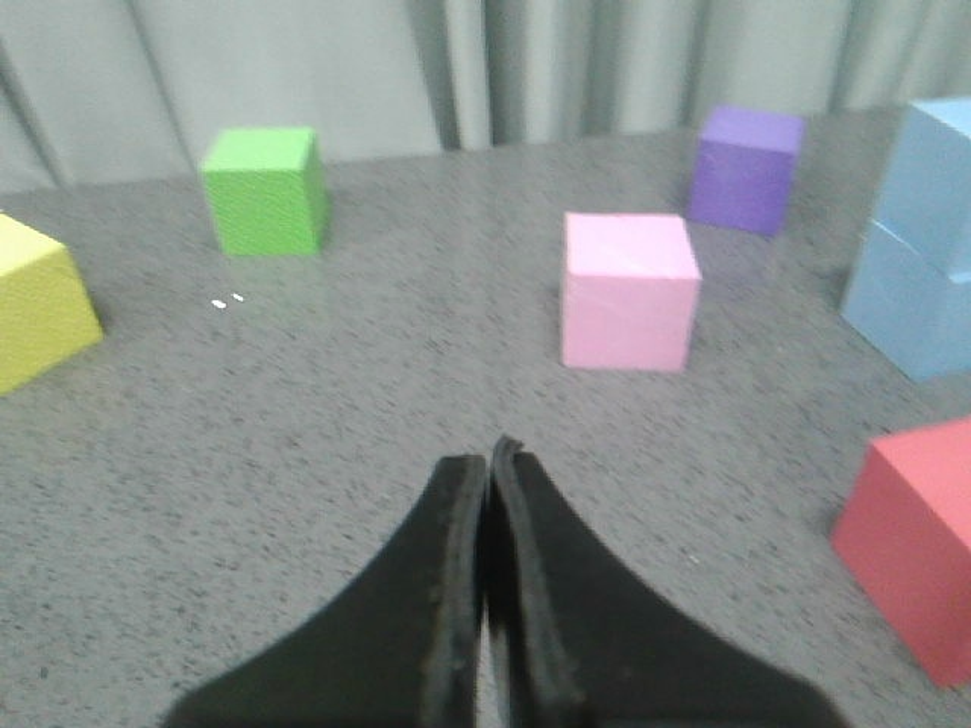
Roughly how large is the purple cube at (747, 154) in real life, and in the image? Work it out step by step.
True span ≈ 8.0 cm
Edges: (734, 227), (756, 110)
Span in the image = √((756 - 734)² + (227 - 110)²) = 119 px
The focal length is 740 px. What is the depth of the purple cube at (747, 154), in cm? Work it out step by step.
Depth = focal length · true span / span in the image = 740 · 8.0 / 119 = 49.7 cm
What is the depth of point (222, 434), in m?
0.356
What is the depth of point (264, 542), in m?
0.307
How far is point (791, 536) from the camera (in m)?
0.308
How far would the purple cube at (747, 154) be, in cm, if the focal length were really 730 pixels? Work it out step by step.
Depth = focal length · true span / span in the image = 730 · 8.0 / 119 = 49.1 cm
